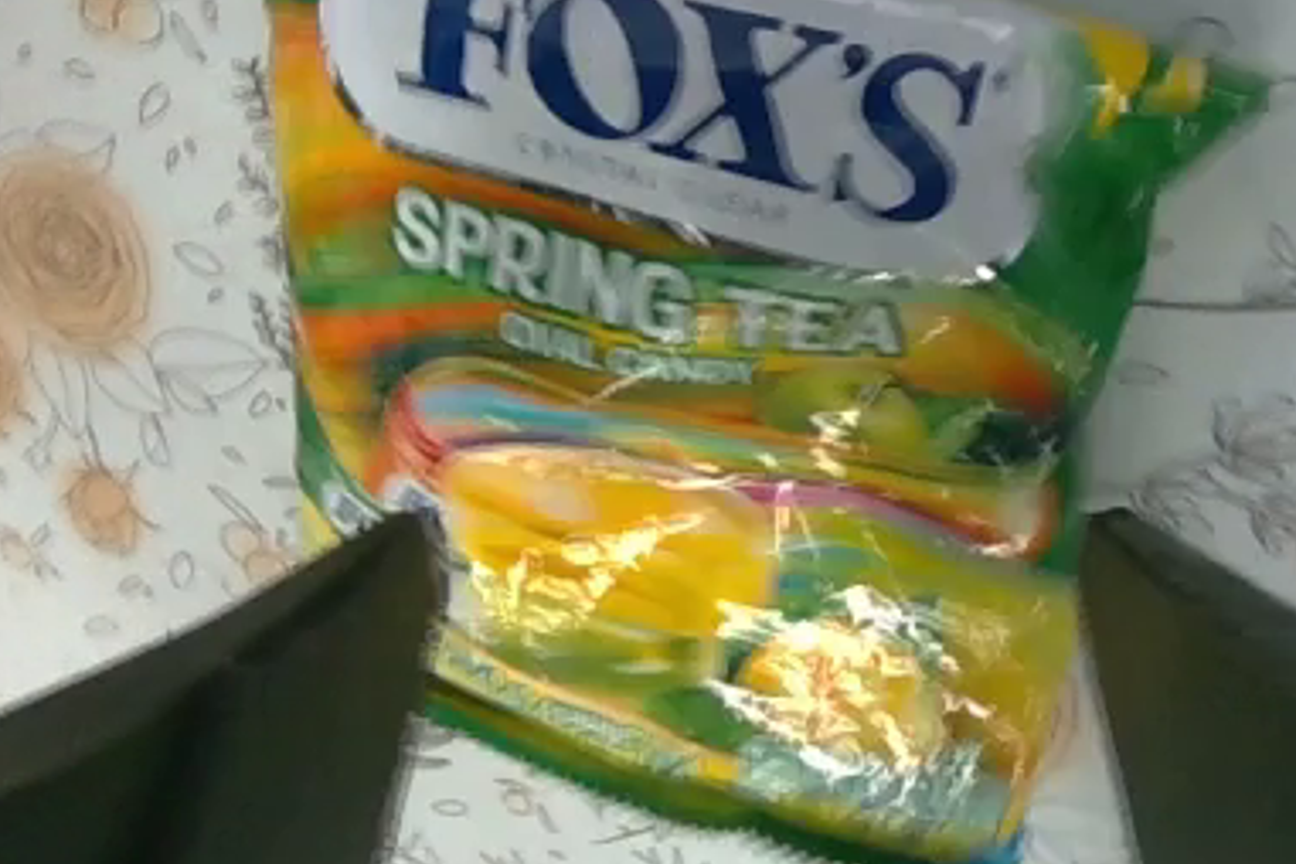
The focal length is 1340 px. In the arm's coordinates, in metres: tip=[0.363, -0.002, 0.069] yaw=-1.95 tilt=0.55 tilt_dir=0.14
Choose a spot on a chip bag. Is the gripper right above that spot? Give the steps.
Chip bag: pixel (719, 246)
Going straight down, the gripper lands at: (831, 422)
Error right in the image ≈ -0.013 m
Error up in the image ≈ 0.025 m
Image right, in the arm's axes = (cos(yaw), sin(yaw)) = (cos(-1.95), sin(-1.95)) = (-0.370, -0.929)
Image up, in the arm's axes = (-sin(yaw), cos(yaw)) = (0.929, -0.370)
Move = error right * image right + error up * image up = -0.013 * (-0.370, -0.929) + 0.025 * (0.929, -0.370) = (0.028, 0.003) m
Goal = tip + move = (0.363, -0.002) + (0.028, 0.003) = (0.391, 0.001) m
Length of the move = sqrt(0.028^2 + 0.003^2) = 0.028 m
Lined up (within 0.02 m)? 0.028 >= 0.02, so no
